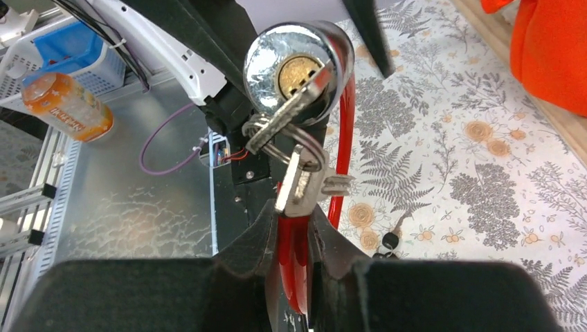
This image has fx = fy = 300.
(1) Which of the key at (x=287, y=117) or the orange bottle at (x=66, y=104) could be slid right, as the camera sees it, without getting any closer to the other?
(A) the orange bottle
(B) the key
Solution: B
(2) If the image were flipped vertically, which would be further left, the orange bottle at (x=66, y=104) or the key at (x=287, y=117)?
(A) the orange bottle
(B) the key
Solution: A
